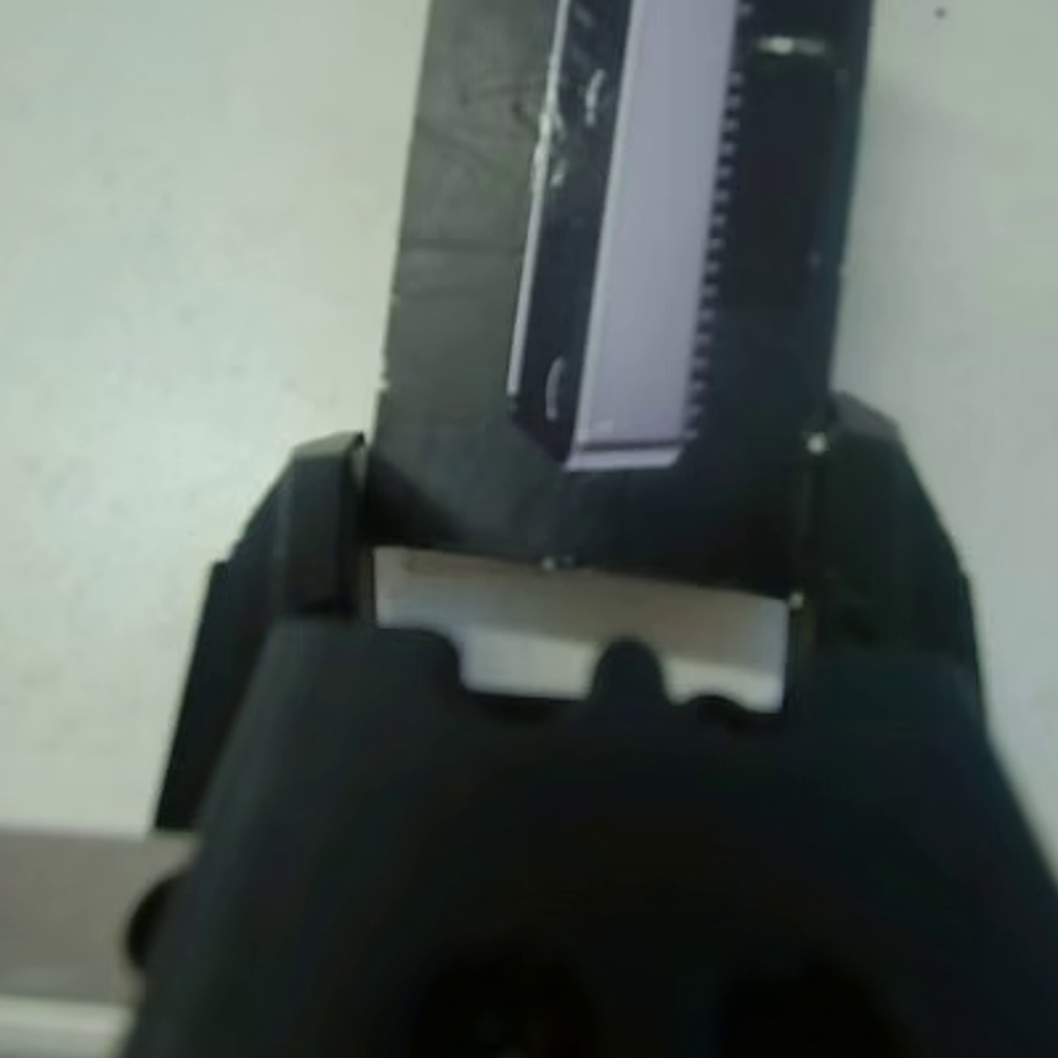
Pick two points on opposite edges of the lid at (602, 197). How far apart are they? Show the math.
True size ~ 5.7 cm
Edge pixels: (410, 172), (843, 230)
Apparent size = sqrt((843 - 410)**2 + (230 - 172)**2) = 437 px
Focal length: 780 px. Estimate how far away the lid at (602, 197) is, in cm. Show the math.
Distance = focal length * true size / apparent size = 780 * 5.7 / 437 = 10.2 cm
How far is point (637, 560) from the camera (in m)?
0.10
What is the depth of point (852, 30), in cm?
9.8
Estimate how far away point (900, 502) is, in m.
0.09
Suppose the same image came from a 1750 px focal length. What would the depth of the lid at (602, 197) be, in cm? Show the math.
Distance = focal length * true size / apparent size = 1750 * 5.7 / 437 = 22.8 cm
